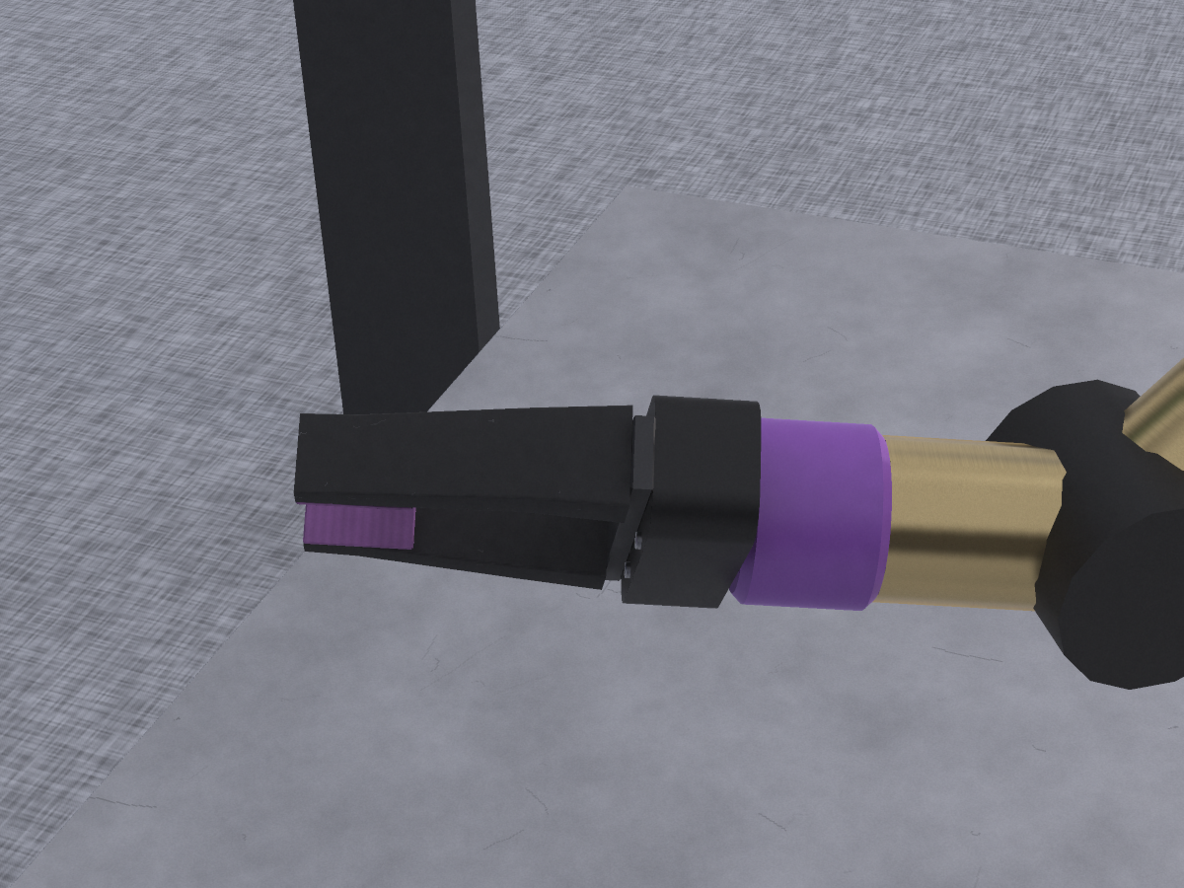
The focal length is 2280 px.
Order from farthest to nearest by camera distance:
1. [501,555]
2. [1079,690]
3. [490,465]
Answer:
[1079,690] > [501,555] > [490,465]

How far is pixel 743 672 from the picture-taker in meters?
0.962

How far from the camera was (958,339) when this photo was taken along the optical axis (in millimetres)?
1180

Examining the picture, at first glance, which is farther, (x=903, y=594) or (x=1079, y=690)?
(x=1079, y=690)

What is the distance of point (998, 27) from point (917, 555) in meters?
2.599

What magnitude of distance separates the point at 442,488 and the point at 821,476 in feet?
0.349

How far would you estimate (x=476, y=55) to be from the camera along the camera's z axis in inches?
78.74

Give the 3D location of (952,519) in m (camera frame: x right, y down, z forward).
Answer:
(0.101, 0.021, 0.637)

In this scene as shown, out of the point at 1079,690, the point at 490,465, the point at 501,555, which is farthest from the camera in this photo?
the point at 1079,690

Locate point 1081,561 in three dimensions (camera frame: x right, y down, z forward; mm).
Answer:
(134, 32, 623)

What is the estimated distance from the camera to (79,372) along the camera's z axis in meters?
2.461

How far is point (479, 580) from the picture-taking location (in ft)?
3.360

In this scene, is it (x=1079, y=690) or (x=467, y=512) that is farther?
(x=1079, y=690)

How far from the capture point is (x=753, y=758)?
3.008 feet

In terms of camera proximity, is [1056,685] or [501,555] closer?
[501,555]

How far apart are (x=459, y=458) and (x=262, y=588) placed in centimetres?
153.8

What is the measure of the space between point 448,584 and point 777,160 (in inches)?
73.30

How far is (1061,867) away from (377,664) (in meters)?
0.301

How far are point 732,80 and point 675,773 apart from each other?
2.196 meters

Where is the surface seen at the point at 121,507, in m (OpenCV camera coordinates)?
(-0.463, 0.063, 2.243)

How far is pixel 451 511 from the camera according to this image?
0.679 m

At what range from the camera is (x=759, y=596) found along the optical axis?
0.645 metres

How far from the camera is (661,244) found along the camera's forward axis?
1280mm
